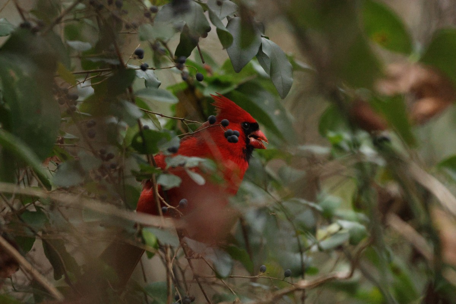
**Does the gray-green leaf seen at x=278, y=67 measure less than 0.04 metres from side to side?**
yes

**Let me know the length of the gray-green leaf seen at x=278, y=67. Answer in m. Digits only.**
0.047

**From the camera, how far is the gray-green leaf seen at x=278, y=67? Answer in m. Digits only.**
0.551

